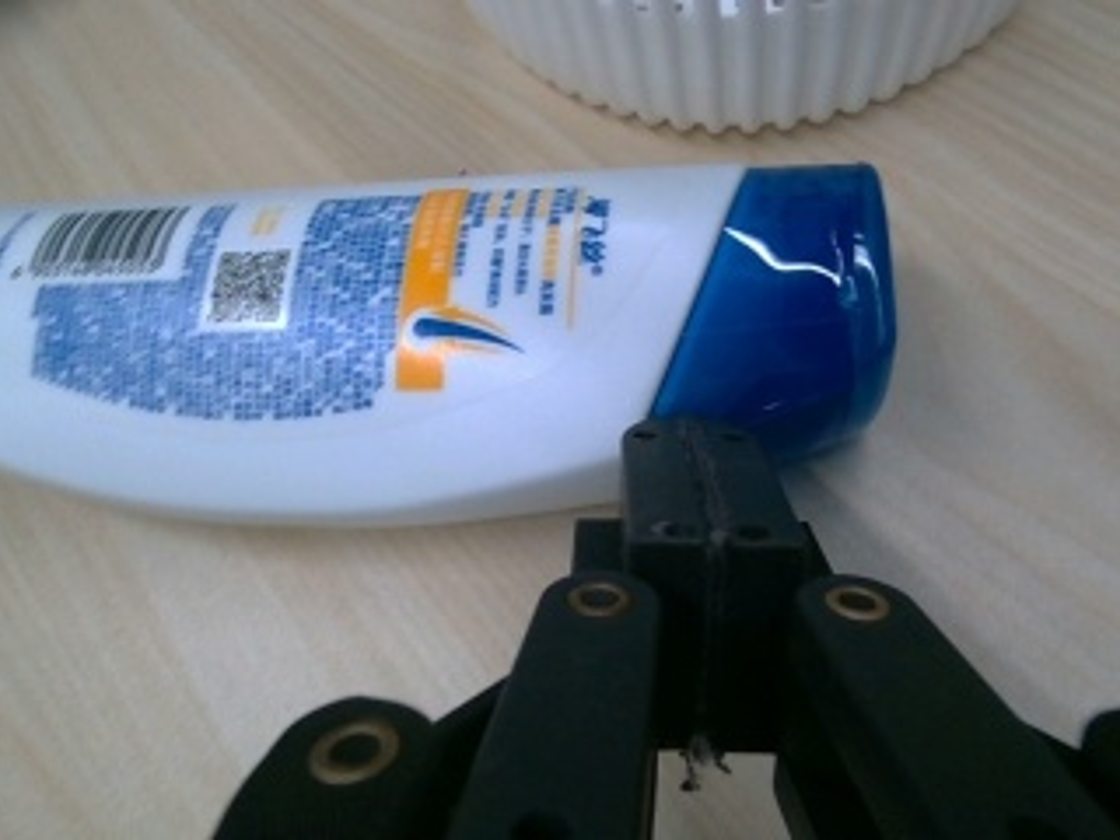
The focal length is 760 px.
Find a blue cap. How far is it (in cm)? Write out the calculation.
Pixel: (782, 362)
Edge pixels: (710, 270), (895, 343)
Apparent span = sqrt((895 - 710)^2 + (343 - 270)^2) = 199 px
True span: about 2.9 cm
Distance = focal length * true span / apparent span = 760 * 2.9 / 199 = 11.1 cm
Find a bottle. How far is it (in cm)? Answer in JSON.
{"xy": [379, 355], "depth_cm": 11.5}
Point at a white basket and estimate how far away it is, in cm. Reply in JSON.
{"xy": [715, 64], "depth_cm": 14.3}
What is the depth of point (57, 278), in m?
0.125
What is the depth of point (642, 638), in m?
0.065
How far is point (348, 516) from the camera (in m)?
0.121
